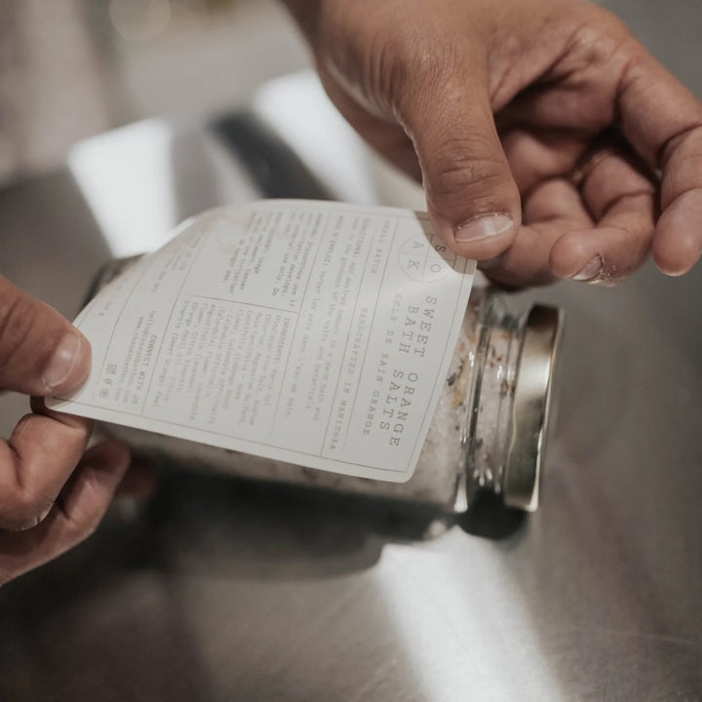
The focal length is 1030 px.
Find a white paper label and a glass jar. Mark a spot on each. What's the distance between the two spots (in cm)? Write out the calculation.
White paper label: at (284, 334), depth ≈ 26.9 cm
Glass jar: at (458, 432), depth ≈ 28.6 cm
Gap in the image plane ≈ 5.4 cm
Depth gap = 28.6 - 26.9 = 1.7 cm
Distance = √(gap in the image plane² + depth gap²) = √(5.4² + 1.7²) = 5.7 cm
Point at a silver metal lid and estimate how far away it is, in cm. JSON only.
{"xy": [531, 407], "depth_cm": 28.6}
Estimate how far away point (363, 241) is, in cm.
28.0
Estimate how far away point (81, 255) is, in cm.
39.1
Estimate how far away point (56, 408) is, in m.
0.27
